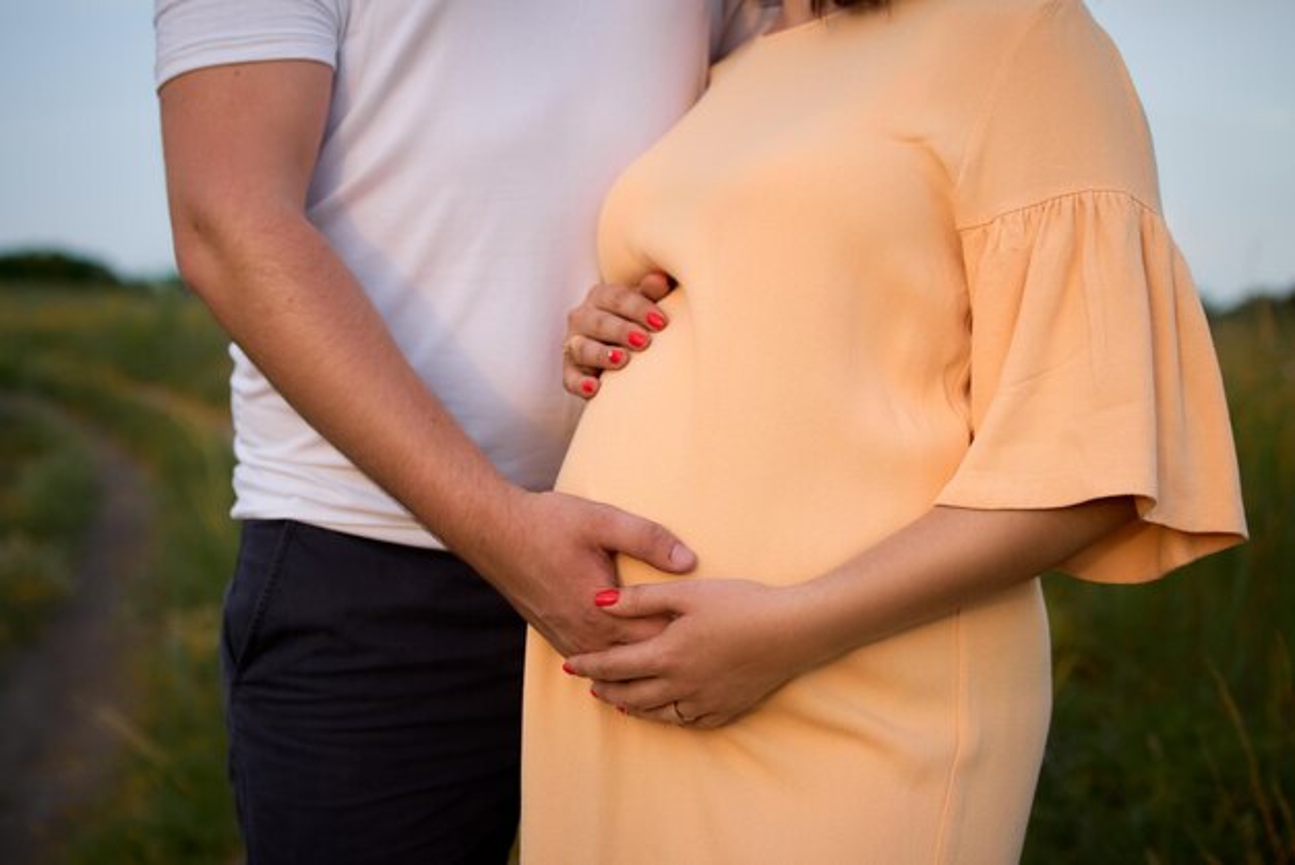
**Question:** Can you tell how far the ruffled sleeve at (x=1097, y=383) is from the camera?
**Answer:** Approximately 1193 mm

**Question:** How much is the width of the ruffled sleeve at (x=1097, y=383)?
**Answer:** Approximately 169 mm

